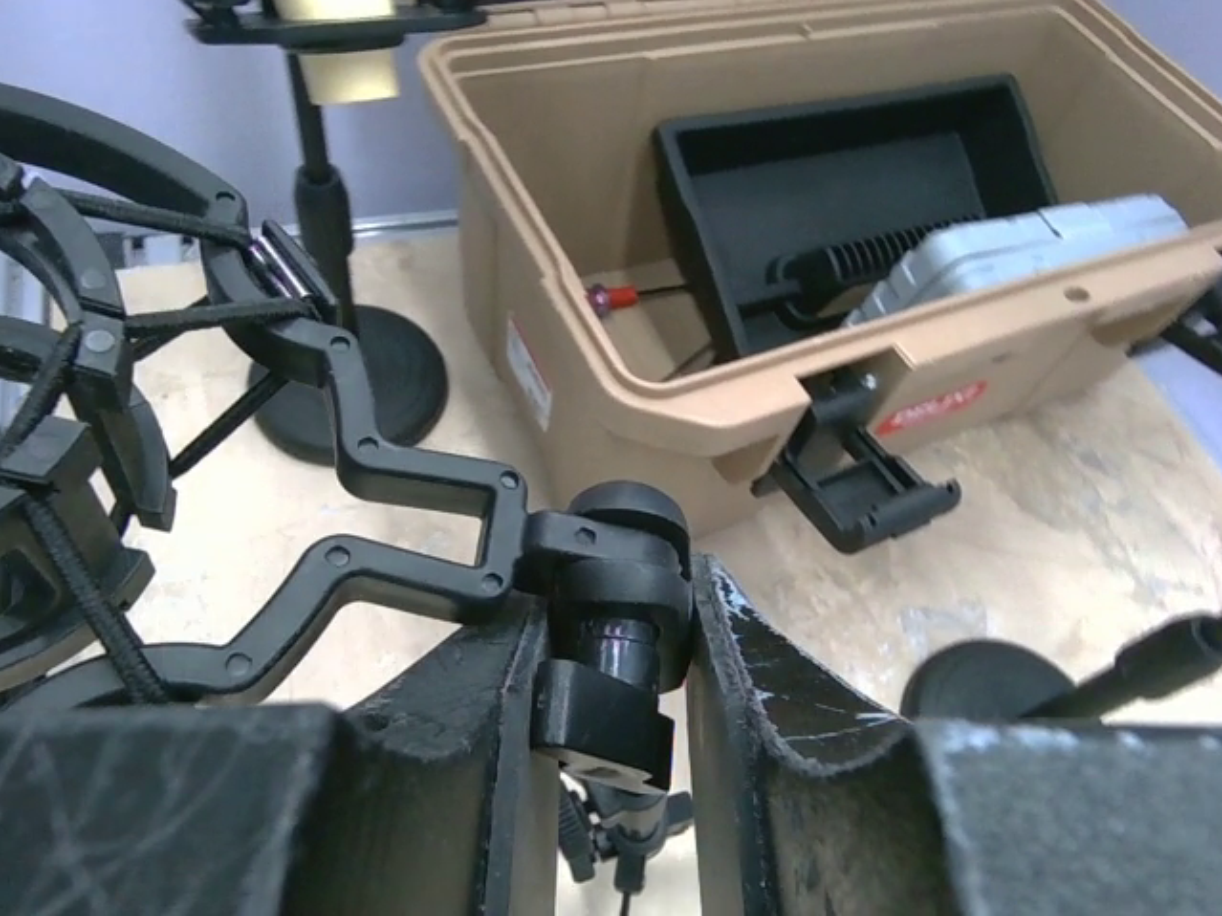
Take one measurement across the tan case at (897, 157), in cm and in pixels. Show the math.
True size ≈ 44.9 cm
Endpoints: (470, 322), (1161, 57)
Size in pixels = √((1161 − 470)² + (322 − 57)²) = 740 px
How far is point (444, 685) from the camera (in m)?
0.09
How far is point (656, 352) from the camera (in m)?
0.53
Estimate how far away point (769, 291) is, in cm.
49.1
